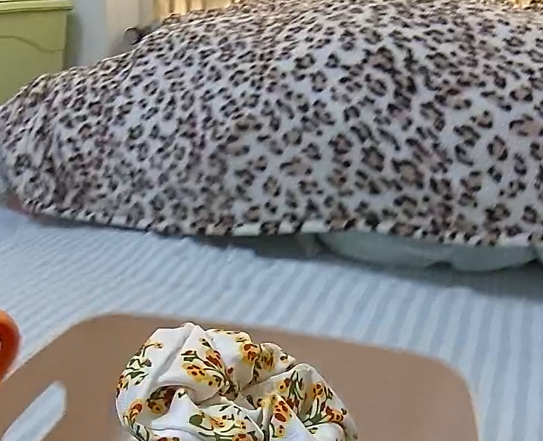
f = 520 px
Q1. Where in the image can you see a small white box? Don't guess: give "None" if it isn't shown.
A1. None

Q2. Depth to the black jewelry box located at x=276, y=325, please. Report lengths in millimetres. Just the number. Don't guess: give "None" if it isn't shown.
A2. None

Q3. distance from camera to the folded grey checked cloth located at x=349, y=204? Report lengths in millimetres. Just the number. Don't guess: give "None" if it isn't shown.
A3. None

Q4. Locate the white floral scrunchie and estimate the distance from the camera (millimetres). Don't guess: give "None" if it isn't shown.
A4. x=225, y=406, 119 mm

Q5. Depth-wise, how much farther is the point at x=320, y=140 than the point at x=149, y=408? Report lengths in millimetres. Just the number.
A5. 550

